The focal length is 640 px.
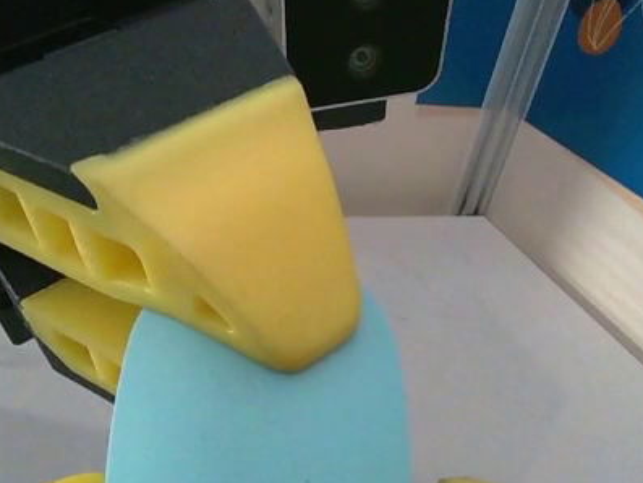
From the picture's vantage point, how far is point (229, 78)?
0.299ft

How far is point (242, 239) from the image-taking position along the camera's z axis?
8.0cm

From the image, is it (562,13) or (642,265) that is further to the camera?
(562,13)

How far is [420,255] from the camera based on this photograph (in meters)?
0.757

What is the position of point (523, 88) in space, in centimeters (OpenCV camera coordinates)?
(25.3, -19.1, 83.4)

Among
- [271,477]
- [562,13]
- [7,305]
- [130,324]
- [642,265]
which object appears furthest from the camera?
[562,13]

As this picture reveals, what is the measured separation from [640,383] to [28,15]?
0.647 metres

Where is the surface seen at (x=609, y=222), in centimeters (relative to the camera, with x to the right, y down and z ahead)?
(31.4, -1.9, 72.3)

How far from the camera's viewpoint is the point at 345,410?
0.081m

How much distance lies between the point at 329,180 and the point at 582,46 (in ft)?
2.509

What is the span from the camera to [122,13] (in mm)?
115

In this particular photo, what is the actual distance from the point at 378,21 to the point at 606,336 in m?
0.619

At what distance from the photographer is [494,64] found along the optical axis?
2.722 feet

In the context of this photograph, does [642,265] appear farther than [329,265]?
Yes

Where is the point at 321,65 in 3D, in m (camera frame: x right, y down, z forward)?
(0.000, -0.042, 0.157)

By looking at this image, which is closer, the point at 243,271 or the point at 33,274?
the point at 243,271

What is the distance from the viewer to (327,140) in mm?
811

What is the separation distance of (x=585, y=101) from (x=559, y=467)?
0.436m

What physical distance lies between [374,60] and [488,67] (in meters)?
0.718

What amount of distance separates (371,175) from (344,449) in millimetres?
793

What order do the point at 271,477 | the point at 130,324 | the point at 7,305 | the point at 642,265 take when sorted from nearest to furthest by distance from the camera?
1. the point at 271,477
2. the point at 130,324
3. the point at 7,305
4. the point at 642,265

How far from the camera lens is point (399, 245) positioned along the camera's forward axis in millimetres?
767

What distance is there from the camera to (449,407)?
0.538 metres
